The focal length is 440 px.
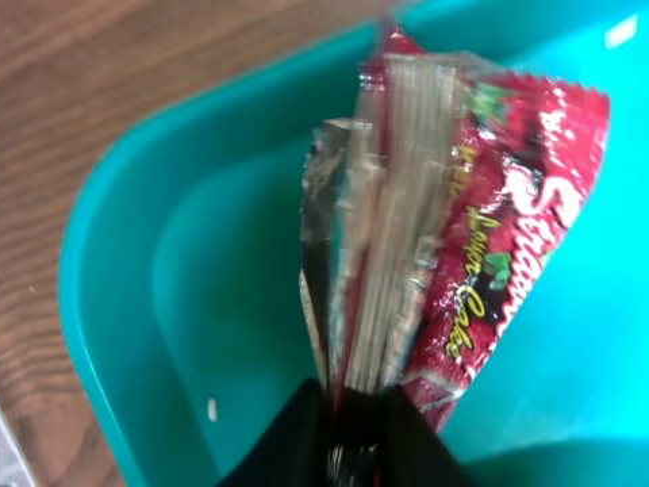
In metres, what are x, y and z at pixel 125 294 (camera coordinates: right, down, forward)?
(-0.051, 0.013, 0.115)

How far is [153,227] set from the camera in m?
0.114

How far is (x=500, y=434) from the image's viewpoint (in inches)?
4.19

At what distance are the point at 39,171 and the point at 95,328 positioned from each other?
49mm

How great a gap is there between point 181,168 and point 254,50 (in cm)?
3.3

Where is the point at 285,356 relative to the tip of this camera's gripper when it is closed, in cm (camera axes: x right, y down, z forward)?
(-1.5, -0.4, 2.1)

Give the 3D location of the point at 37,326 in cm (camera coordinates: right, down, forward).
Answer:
(-8.5, 2.5, 13.4)

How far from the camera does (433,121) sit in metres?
0.070

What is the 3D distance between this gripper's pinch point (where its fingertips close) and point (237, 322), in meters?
0.038

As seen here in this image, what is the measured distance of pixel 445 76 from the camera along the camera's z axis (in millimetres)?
70

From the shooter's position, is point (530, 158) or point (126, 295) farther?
point (126, 295)

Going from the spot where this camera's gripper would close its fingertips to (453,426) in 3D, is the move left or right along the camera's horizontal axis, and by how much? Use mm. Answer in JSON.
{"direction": "right", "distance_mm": 27}

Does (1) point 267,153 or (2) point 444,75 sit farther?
(1) point 267,153

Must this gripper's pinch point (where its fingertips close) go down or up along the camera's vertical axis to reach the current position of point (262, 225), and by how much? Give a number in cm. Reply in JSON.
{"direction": "up", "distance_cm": 3.8}

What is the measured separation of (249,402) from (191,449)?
0.021m

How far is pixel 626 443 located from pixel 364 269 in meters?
0.083

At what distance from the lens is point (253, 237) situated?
112 mm

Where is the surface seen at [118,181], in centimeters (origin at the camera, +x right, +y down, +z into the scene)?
(-4.6, -1.4, 10.2)

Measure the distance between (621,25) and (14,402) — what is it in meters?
0.191

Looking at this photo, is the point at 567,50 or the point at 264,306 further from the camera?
the point at 264,306

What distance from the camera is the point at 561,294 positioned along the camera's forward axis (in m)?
0.098

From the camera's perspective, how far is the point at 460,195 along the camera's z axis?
71 mm

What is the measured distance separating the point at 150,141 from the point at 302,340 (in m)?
0.059

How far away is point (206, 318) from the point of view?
11.8cm

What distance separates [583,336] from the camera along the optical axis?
98 mm
